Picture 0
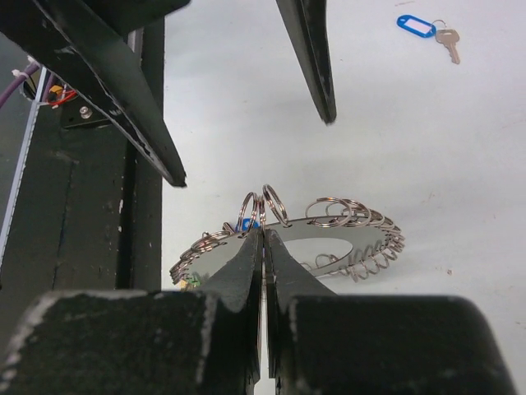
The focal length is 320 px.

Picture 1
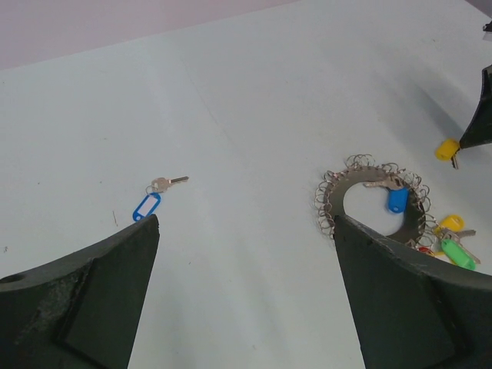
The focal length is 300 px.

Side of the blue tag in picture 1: left.
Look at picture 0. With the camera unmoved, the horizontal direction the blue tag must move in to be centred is left.
